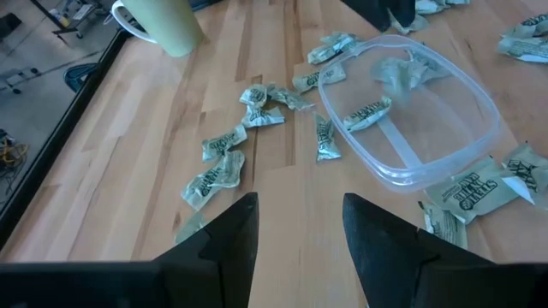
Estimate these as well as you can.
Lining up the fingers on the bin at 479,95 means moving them 165 mm to the right and 24 mm up.
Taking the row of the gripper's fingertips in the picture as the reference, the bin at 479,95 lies above it.
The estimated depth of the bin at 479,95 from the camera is 237 mm.
